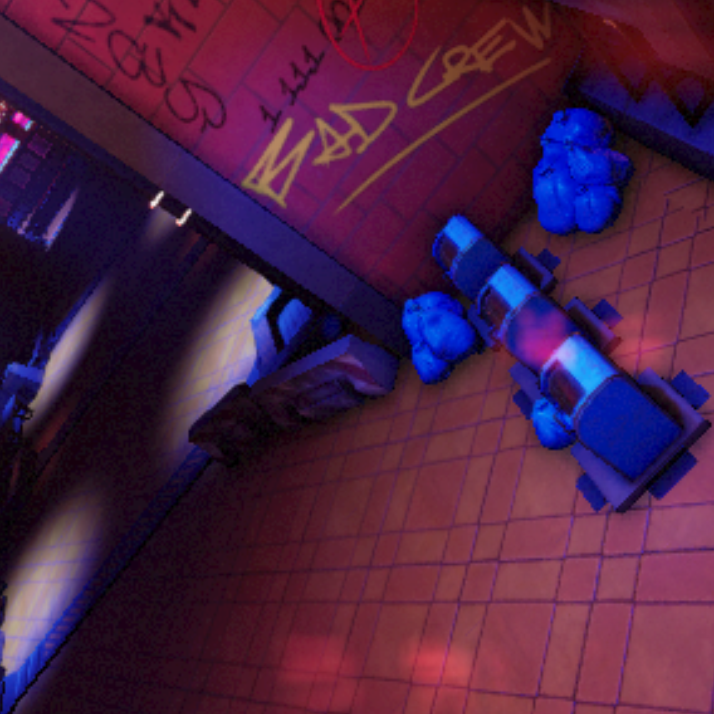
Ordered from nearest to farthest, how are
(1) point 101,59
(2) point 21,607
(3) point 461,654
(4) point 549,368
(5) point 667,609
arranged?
(5) point 667,609, (4) point 549,368, (3) point 461,654, (1) point 101,59, (2) point 21,607

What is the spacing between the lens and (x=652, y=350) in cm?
778

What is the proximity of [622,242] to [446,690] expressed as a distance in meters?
5.30

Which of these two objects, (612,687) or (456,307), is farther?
(456,307)

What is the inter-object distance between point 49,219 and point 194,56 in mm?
46701

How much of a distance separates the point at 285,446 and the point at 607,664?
7704 millimetres

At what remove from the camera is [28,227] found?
58.2 metres

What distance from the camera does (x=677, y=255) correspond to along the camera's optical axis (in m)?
8.23

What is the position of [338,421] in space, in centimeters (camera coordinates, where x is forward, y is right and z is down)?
(1223, -21, 102)

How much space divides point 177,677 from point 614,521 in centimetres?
789

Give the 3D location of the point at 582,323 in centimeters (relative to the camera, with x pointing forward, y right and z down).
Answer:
(870, 249, -35)

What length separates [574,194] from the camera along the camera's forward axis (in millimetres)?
9551

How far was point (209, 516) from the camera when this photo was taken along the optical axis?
1408 cm

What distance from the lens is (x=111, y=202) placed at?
37622 mm

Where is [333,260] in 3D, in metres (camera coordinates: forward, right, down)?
(10.63, -0.21, -1.13)

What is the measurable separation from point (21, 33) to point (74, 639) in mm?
11341

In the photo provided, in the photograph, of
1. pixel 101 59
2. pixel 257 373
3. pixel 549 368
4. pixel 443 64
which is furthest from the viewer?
pixel 257 373

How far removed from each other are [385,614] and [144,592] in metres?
7.07

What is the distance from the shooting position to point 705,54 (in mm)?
5264

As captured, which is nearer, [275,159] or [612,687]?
[612,687]

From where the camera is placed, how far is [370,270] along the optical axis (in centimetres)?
1096

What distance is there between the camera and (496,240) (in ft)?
36.5

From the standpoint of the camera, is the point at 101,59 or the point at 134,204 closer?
the point at 101,59
